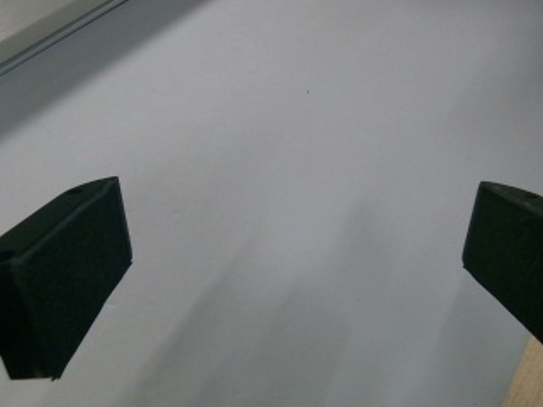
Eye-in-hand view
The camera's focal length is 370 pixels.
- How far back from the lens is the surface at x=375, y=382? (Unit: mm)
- 118 mm
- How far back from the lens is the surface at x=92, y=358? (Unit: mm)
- 123 mm
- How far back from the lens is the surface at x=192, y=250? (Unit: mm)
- 144 mm
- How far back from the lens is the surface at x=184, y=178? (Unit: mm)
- 161 mm
